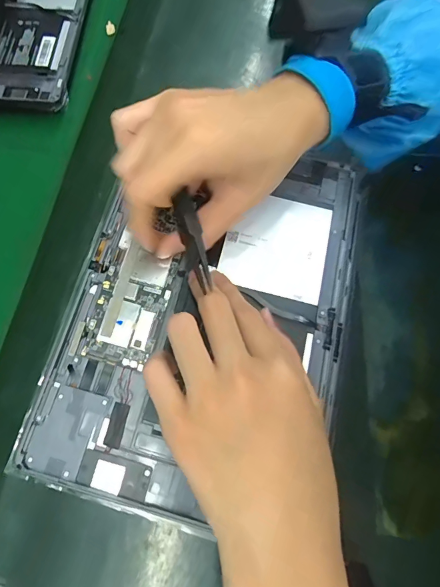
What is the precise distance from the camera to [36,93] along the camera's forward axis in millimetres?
383

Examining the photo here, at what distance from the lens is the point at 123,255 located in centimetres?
26.0

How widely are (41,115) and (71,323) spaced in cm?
26.9

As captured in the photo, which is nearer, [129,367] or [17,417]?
[129,367]

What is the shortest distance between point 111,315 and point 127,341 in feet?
0.068

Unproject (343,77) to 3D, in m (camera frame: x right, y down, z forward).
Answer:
(0.075, -0.133, 0.239)

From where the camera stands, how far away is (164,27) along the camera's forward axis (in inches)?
16.69

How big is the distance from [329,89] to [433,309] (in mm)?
231

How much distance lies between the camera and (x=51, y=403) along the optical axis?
0.743 ft

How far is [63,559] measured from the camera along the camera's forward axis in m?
0.281

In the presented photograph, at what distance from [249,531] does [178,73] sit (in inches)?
16.84

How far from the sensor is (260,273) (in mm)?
267

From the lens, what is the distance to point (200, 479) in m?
0.186

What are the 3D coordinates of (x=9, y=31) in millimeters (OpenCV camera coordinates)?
(-241, -301, 407)

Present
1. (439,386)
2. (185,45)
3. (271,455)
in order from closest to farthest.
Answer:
(271,455)
(439,386)
(185,45)

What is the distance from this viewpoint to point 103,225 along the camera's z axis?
0.261 m

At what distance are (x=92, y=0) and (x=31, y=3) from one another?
2.84 inches

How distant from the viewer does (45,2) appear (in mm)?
426

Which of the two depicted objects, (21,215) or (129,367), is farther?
(21,215)

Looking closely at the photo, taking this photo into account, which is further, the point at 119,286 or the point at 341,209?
the point at 341,209

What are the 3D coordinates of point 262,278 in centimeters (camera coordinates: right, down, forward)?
(2.7, -1.1, 26.6)

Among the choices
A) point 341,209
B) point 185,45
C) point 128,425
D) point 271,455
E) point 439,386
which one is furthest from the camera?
point 185,45

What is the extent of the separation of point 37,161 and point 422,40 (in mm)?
354
